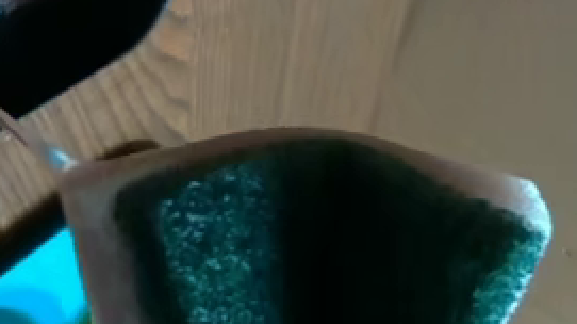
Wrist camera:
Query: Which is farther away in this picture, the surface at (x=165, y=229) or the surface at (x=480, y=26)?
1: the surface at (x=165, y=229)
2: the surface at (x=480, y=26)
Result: 2: the surface at (x=480, y=26)
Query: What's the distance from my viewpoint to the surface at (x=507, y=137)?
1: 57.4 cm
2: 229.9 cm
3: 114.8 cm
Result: 1: 57.4 cm
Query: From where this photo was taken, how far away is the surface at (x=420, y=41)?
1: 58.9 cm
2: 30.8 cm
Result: 1: 58.9 cm
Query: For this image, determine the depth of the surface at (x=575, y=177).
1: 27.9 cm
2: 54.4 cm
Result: 2: 54.4 cm
